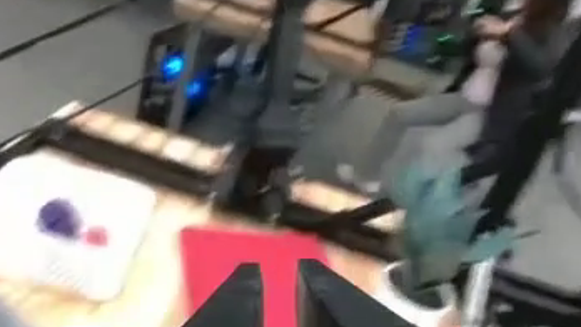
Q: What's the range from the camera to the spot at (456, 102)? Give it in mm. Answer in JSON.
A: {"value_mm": 2636}
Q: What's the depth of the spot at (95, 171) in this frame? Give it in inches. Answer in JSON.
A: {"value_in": 34.3}
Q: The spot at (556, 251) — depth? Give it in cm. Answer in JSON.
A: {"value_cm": 302.6}
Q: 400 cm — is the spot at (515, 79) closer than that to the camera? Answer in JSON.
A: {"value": true}
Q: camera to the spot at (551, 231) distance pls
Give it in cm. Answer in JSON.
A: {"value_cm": 324.2}
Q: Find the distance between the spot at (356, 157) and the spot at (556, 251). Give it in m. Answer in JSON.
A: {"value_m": 1.159}
